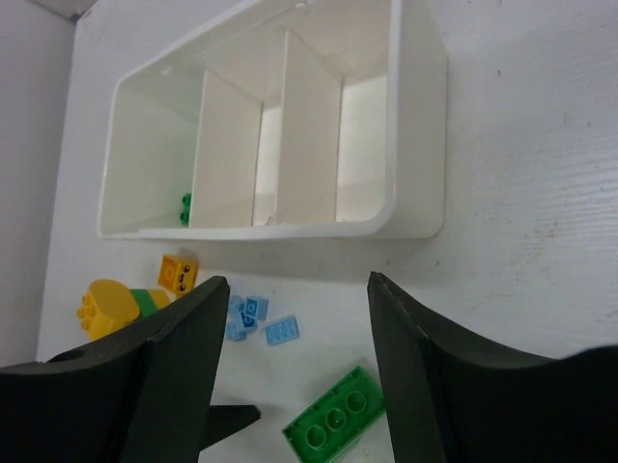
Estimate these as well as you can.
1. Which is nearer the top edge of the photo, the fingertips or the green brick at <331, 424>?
The fingertips
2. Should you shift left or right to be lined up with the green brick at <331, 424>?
Right
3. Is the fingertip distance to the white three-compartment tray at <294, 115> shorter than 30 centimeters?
Yes
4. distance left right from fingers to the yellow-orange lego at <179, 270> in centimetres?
11.9 centimeters to the left
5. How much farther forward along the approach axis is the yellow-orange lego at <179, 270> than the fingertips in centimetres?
12.5 centimeters
